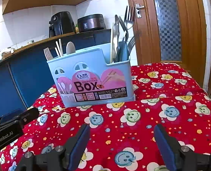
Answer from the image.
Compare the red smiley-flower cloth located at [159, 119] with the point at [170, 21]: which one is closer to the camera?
red smiley-flower cloth located at [159, 119]
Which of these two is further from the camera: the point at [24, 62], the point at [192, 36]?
point at [192, 36]
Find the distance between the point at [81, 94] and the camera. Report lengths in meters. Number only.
0.264
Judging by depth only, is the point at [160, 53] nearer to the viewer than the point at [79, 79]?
No.
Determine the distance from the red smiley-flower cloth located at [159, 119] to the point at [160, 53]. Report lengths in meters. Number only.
1.254
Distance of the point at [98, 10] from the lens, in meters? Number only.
1.345
